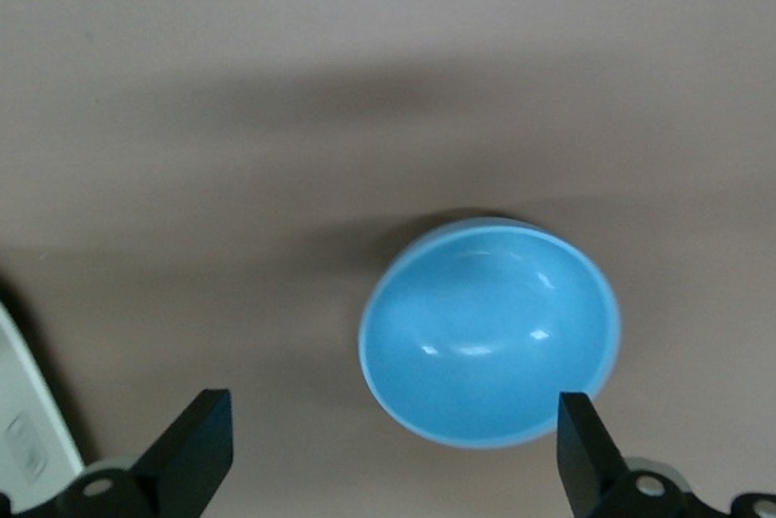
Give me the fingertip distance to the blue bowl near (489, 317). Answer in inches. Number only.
6.9

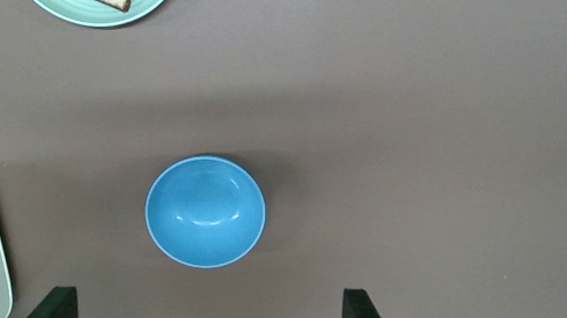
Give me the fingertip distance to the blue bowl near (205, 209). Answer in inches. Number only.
15.4

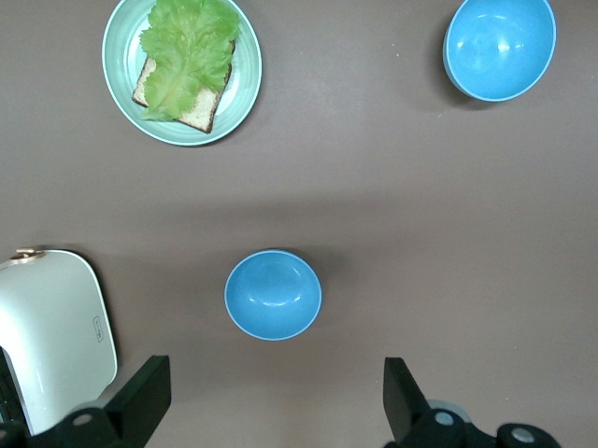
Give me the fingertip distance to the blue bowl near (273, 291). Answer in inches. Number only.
15.3

